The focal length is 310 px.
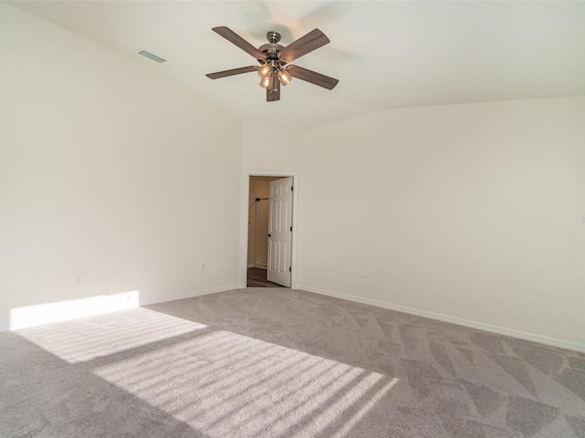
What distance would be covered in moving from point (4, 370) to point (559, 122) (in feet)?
18.4

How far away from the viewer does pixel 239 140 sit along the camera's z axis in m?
5.39

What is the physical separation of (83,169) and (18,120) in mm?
742

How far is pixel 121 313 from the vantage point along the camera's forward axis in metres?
3.86

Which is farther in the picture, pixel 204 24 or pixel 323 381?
pixel 204 24

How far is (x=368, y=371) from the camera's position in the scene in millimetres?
2501

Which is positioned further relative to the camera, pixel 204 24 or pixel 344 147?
pixel 344 147

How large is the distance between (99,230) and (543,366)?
4.87 metres

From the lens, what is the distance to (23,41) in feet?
10.6

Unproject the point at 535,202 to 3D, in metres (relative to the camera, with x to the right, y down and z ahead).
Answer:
(2.64, -0.19, 3.41)

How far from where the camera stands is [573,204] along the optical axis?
10.6 feet

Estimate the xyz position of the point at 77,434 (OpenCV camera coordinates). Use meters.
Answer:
(-1.19, 1.19, 1.69)

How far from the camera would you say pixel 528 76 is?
9.81ft

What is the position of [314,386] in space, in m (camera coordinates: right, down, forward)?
(0.16, 1.22, 2.26)

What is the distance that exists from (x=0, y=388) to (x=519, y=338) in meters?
4.68

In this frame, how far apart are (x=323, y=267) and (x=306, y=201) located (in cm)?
120

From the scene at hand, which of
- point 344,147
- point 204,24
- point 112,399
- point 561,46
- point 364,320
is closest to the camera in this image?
point 112,399

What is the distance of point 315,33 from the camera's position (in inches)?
86.8

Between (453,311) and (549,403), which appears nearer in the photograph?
(549,403)

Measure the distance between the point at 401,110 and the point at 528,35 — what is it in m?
1.98

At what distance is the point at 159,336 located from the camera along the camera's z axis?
313cm

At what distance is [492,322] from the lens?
361 cm

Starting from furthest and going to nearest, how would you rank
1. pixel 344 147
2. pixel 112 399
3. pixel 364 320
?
pixel 344 147 → pixel 364 320 → pixel 112 399
